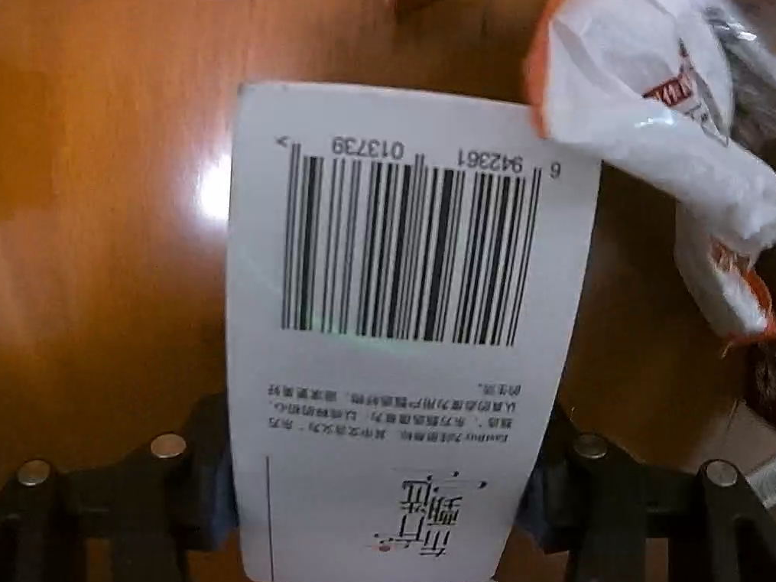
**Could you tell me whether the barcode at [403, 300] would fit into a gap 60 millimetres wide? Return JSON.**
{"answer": true}

